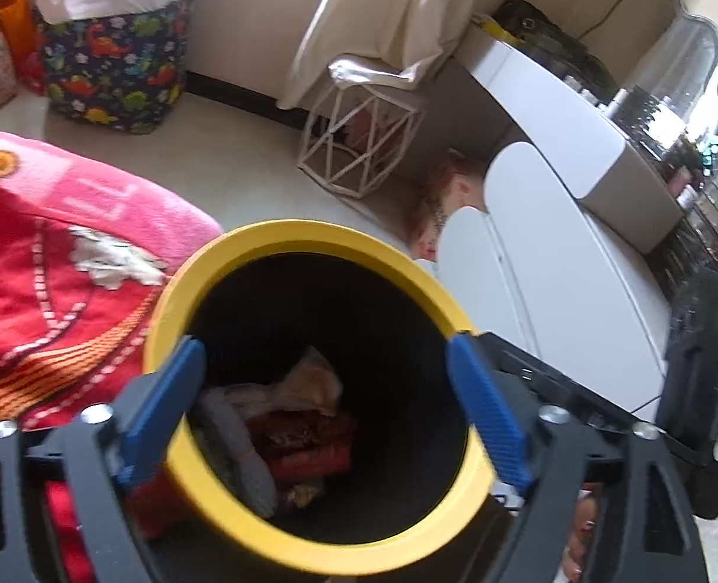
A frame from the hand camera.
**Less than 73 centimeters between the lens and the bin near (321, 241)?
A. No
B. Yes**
B

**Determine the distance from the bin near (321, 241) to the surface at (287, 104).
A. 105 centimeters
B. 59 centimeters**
A

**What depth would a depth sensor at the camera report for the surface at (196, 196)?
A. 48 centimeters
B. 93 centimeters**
B

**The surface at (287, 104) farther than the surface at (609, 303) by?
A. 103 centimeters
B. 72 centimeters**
B

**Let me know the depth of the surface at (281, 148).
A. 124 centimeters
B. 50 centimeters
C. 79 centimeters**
A

